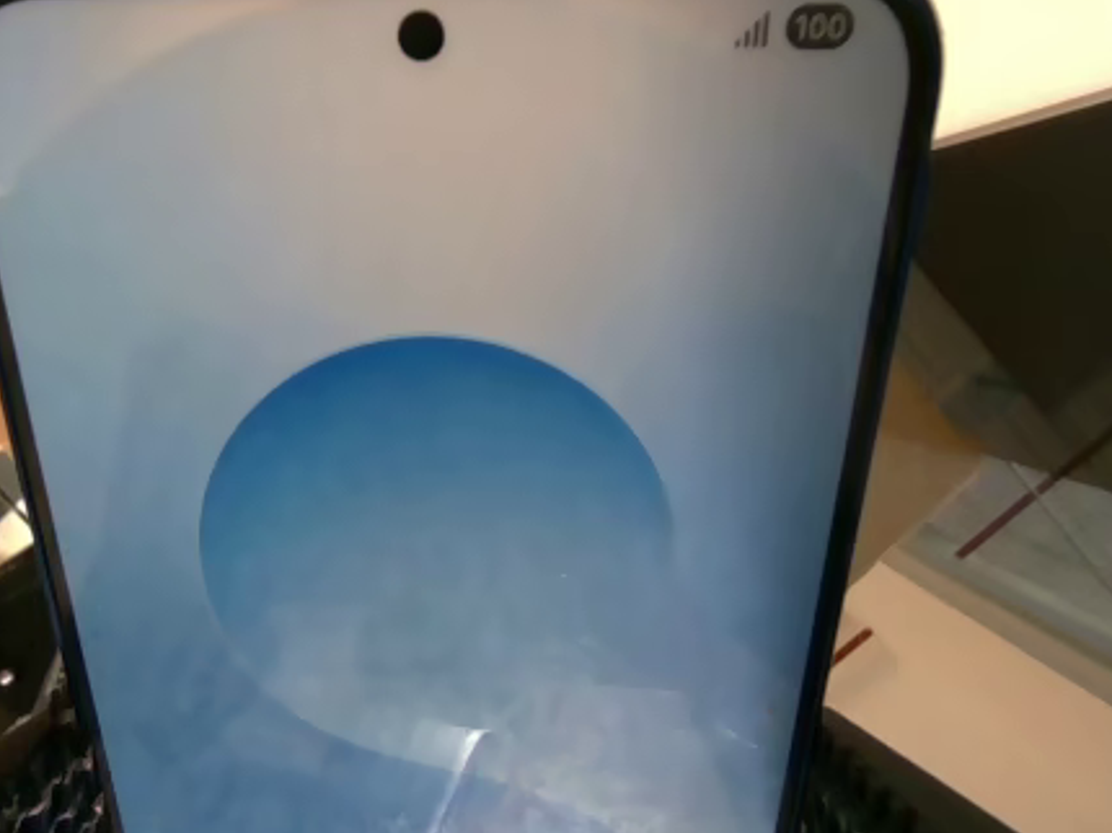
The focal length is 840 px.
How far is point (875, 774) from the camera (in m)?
0.076
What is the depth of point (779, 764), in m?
0.087
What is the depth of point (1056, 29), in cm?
43.9
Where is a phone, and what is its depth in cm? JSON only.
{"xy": [438, 252], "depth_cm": 6.9}
